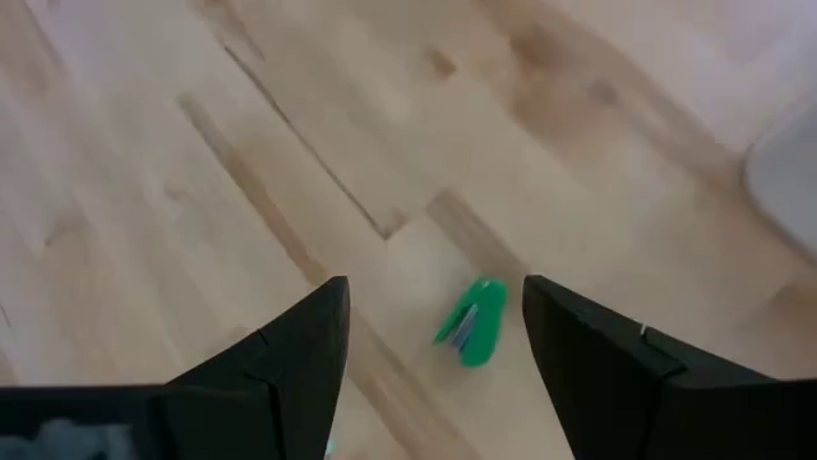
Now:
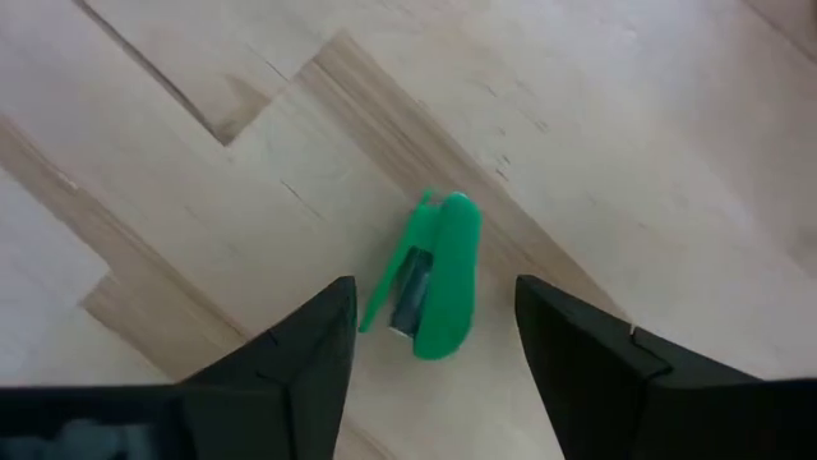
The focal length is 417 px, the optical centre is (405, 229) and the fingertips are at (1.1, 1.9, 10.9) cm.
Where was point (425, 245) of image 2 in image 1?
[479, 300]
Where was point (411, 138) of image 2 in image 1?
[484, 245]
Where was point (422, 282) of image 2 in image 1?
[474, 319]
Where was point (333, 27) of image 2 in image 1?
[445, 184]
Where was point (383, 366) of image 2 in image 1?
[446, 370]
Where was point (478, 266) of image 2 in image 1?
[503, 317]
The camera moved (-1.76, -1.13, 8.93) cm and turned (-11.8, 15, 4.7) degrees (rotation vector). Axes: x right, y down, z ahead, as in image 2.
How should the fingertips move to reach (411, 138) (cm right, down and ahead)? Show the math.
Match in image 1: (484, 245)
Lens distortion: small
With the camera's turn undone = (484, 245) rotated by (11.8, -15, -4.7) degrees = (371, 156)
Parallax in x = 371 - 411 = -40 px
Pixels from centre = 371 - 405 = -34 px
Depth = (focal length × move right - pixels from centre × move ahead) / parallax = (417 × (-1.76) - (-34) × 8.93) / (-40) = (-733.92 - (-303.62)) / (-40) = -430.3 / (-40) = 10.8 cm
Right of the camera = (x - centre x) × depth / focal length = (411 - 405) × 10.8 / 417 = 0.2 cm
Down from the camera = (y - centre y) × depth / focal length = (138 - 229) × 10.8 / 417 = -2.4 cm
From the fingertips = (right, down, depth) - fingertips = (0.2, -2.4, 10.8) - (1.1, 1.9, 10.9) = (-0.9, -4.3, -0.1) cm
Between the fingers? no
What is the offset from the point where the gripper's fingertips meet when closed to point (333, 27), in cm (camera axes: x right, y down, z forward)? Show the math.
Match in image 1: (445, 184)
Lens distortion: small
With the camera's turn undone = (445, 184) rotated by (11.8, -15, -4.7) degrees = (326, 94)
Parallax in y = 94 - 27 = 67 px
Pixels from centre = 94 - 229 = -135 px
Depth = (focal length × move down - pixels from centre × move ahead) / parallax = (417 × (-1.13) - (-135) × 8.93) / 67 = (-471.21 - (-1205.55)) / 67 = 734.34 / 67 = 11.0 cm
Right of the camera = (x - centre x) × depth / focal length = (333 - 405) × 11.0 / 417 = -1.9 cm
Down from the camera = (y - centre y) × depth / focal length = (27 - 229) × 11.0 / 417 = -5.3 cm
From the fingertips = (right, down, depth) - fingertips = (-1.9, -5.3, 11.0) - (1.1, 1.9, 10.9) = (-3.0, -7.2, 0.1) cm
Between the fingers? no
